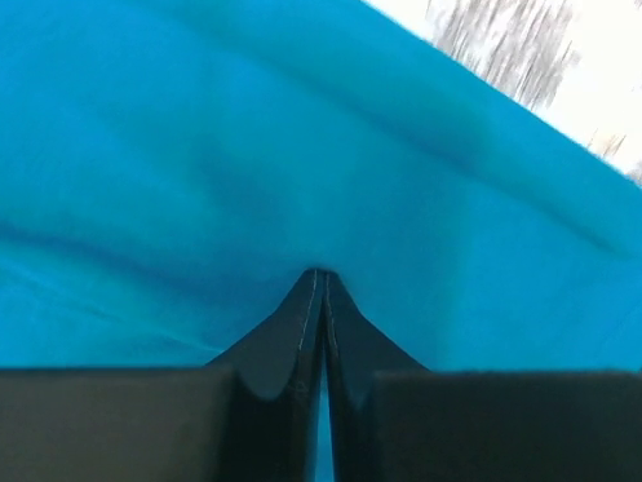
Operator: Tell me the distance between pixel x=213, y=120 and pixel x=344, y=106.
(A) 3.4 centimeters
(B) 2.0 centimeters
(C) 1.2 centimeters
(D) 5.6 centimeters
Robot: (A) 3.4 centimeters
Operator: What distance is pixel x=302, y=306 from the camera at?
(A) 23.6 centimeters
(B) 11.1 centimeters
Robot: (B) 11.1 centimeters
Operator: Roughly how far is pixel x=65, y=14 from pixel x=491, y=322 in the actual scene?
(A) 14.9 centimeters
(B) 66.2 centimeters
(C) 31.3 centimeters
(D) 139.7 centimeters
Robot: (A) 14.9 centimeters
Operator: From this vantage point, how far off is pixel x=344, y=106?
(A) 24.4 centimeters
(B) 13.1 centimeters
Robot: (B) 13.1 centimeters
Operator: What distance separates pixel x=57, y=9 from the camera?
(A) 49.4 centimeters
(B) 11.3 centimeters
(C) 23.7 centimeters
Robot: (B) 11.3 centimeters
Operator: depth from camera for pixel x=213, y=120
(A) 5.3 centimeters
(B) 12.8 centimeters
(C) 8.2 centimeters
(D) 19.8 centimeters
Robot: (B) 12.8 centimeters
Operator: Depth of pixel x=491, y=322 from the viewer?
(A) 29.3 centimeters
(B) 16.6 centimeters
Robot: (B) 16.6 centimeters
